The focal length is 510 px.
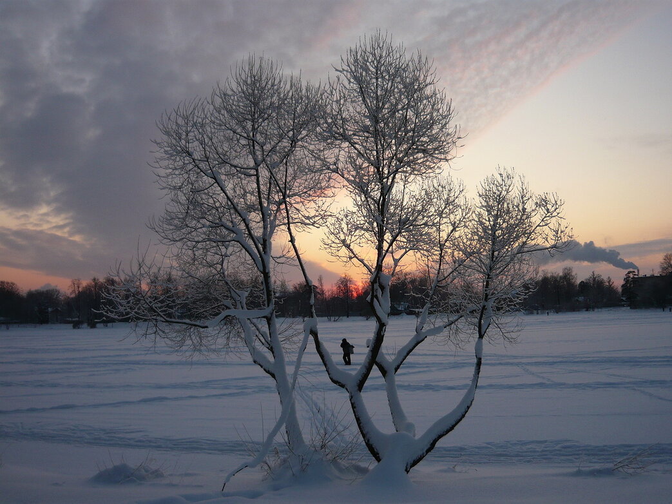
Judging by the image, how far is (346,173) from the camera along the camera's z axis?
9.45m

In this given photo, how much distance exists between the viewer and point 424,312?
10.1 m

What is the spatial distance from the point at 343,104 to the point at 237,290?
4316 mm

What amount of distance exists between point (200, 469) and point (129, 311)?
4.35m

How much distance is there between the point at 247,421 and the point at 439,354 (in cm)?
1807

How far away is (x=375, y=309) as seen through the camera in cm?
922

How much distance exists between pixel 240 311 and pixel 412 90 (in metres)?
4.99

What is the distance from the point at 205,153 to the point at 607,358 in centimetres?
2388

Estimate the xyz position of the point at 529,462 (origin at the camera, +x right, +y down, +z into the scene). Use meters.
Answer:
(4.15, 4.51, 10.85)

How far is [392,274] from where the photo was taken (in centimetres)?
966

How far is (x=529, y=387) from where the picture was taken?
1873 cm

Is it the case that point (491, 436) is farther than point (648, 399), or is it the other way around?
point (648, 399)

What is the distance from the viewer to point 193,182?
10359mm

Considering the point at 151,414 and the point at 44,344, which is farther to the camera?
the point at 44,344

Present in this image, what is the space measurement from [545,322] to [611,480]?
2337 inches

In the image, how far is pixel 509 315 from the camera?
12.4 metres

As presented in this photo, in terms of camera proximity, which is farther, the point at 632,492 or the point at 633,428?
the point at 633,428

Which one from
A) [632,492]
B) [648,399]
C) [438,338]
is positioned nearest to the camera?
[632,492]

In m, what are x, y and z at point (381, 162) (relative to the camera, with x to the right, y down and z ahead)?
(0.82, -1.61, 9.15)

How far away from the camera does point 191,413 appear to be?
16.4 meters

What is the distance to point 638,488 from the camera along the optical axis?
8.10 meters

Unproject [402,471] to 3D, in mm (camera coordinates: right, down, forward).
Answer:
(1083, 3582, 8258)

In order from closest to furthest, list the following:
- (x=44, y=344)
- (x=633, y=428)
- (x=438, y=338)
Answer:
(x=633, y=428), (x=438, y=338), (x=44, y=344)
